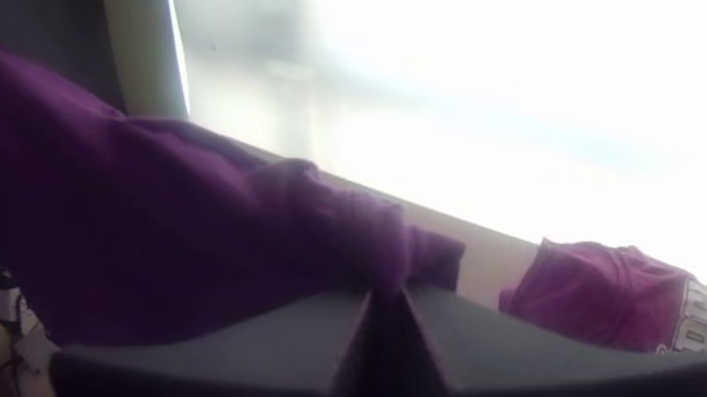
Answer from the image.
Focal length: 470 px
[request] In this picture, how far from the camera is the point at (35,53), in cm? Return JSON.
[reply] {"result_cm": 153.0}
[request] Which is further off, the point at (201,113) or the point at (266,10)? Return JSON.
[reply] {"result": "point at (201,113)"}
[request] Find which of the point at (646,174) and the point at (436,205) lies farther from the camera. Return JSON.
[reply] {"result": "point at (436,205)"}
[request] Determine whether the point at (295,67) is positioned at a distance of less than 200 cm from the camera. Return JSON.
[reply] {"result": true}
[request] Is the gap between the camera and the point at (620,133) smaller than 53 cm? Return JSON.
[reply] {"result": false}
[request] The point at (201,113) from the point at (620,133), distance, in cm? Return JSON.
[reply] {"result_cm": 127.6}
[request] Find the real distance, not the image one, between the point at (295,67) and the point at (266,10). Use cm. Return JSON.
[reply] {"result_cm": 16.8}
